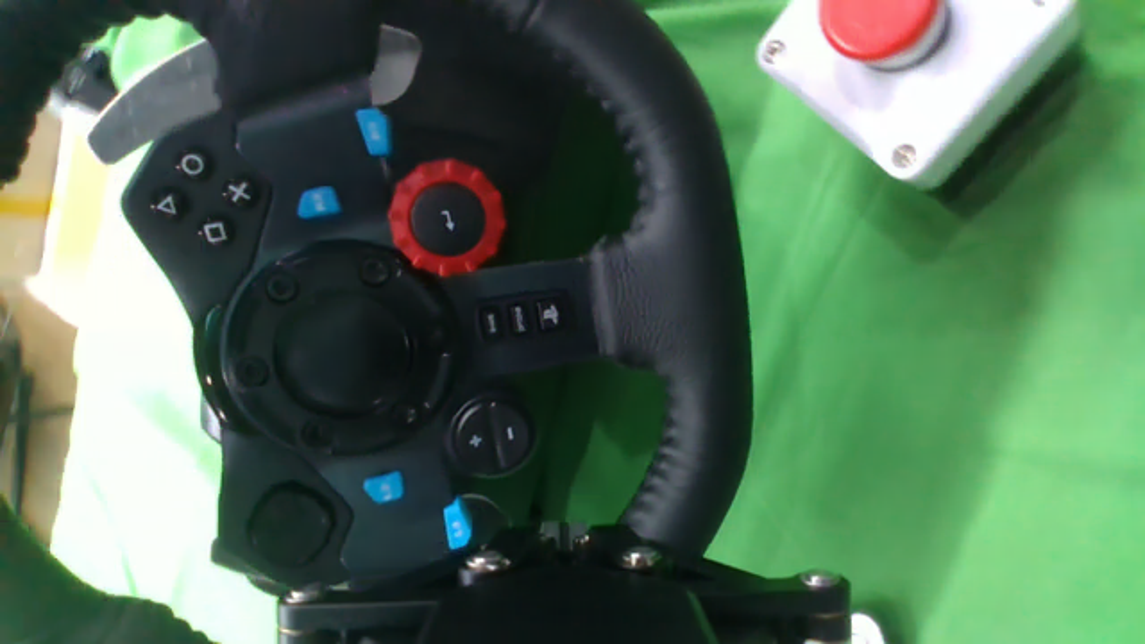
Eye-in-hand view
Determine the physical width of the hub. Just about 7.1cm.
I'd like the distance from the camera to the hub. It's 25.4cm away.
